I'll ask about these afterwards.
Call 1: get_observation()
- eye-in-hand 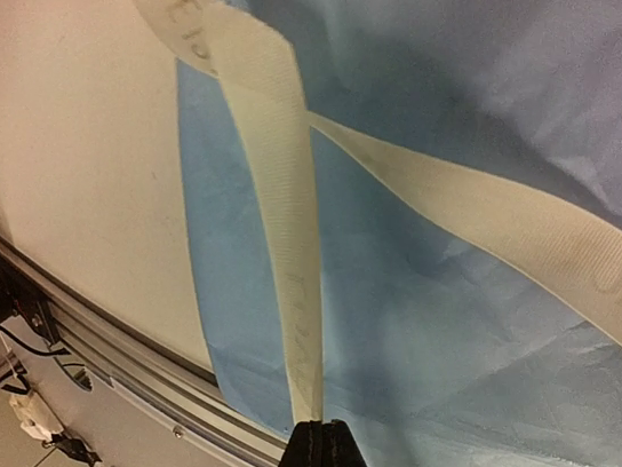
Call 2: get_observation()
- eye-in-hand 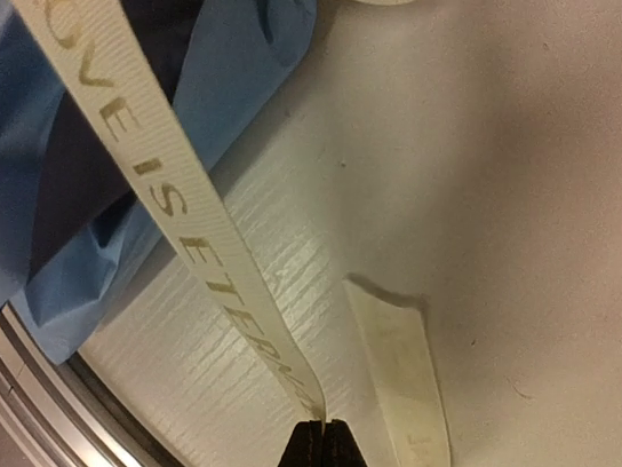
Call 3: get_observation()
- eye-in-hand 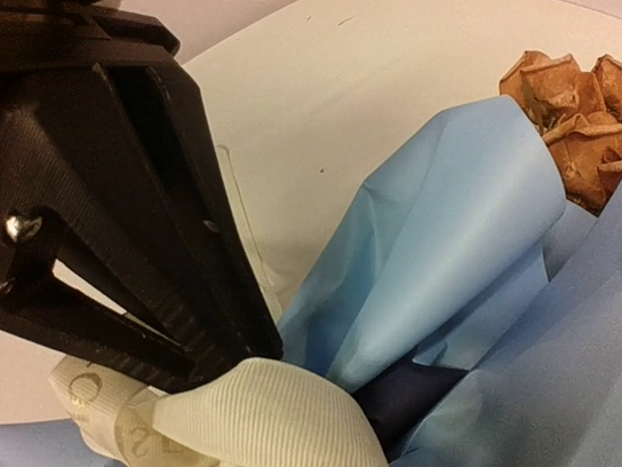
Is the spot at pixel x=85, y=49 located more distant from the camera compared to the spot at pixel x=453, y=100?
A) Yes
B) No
B
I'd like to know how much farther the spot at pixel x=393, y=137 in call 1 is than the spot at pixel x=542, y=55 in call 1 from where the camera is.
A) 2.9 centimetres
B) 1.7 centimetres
A
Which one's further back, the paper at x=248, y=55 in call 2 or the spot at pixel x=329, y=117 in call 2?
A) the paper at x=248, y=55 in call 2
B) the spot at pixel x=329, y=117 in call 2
B
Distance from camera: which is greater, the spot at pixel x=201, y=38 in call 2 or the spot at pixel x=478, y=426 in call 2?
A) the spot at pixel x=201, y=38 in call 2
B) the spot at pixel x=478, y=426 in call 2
B
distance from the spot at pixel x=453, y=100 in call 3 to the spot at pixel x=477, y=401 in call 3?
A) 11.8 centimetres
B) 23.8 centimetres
B
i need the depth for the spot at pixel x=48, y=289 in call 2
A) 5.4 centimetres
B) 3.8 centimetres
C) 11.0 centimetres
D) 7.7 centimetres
C
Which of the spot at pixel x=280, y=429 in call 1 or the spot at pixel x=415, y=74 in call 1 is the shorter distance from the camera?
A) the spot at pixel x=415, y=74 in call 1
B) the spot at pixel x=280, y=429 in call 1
A
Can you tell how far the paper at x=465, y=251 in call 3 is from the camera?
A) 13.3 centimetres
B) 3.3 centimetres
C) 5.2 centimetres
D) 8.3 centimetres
D
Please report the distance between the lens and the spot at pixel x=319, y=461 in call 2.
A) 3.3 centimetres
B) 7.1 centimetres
B
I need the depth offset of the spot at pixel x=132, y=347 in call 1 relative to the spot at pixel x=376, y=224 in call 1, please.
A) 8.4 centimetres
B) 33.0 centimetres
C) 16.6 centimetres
C
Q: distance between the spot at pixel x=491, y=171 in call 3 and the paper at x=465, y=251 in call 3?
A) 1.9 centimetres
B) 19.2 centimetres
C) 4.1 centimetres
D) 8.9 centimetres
A
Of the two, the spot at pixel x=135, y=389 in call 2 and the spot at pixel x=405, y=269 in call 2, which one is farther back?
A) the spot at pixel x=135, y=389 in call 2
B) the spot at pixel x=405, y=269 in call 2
A
